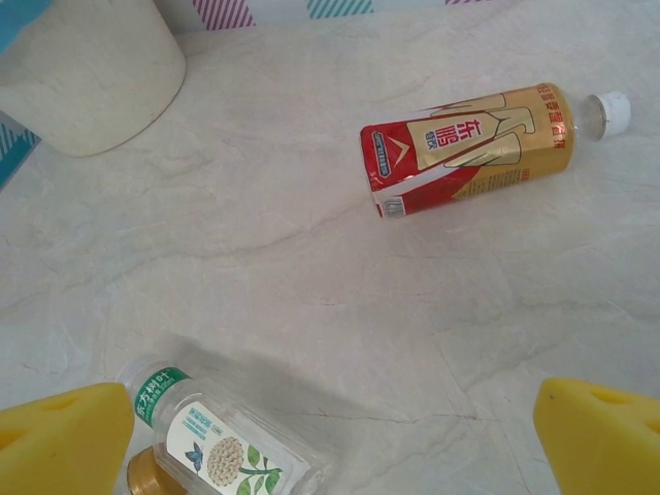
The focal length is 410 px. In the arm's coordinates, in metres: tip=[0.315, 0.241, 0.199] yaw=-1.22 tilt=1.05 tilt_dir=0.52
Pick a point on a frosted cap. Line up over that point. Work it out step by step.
Frosted cap: at (615, 105)
Where the gripper would land: (415, 465)
Offset right in the picture: about 0.165 m
Offset up in the picture: about 0.207 m
Picture right, in the arm's axes = (cos(yaw), sin(yaw)) = (cos(-1.22), sin(-1.22)) = (0.344, -0.939)
Picture up, in the arm's axes = (-sin(yaw), cos(yaw)) = (0.939, 0.344)
Move = offset right * picture right + offset up * picture up = 0.165 * (0.344, -0.939) + 0.207 * (0.939, 0.344) = (0.251, -0.084) m
New position = tip + move = (0.315, 0.241) + (0.251, -0.084) = (0.566, 0.157) m
Length of the move = sqrt(0.251^2 + (-0.084)^2) = 0.265 m
Lined up already (within 0.02 m)? 0.265 >= 0.02, so no
